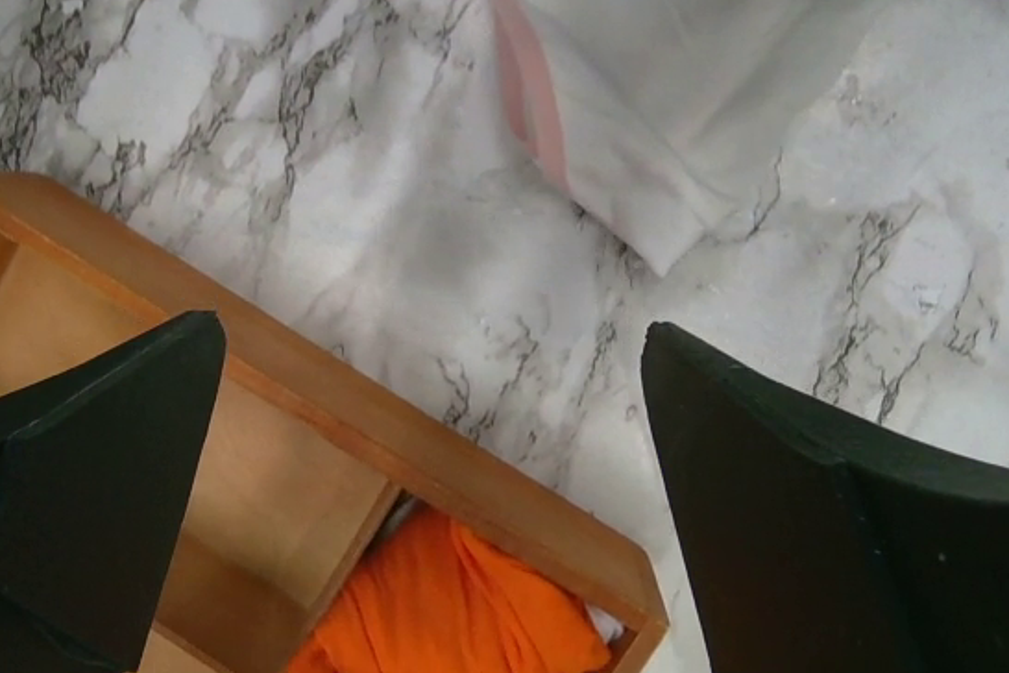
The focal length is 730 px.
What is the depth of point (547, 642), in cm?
21.2
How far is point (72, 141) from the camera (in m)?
0.267
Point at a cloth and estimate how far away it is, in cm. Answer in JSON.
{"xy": [666, 47], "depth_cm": 24.1}
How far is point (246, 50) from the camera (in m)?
0.257
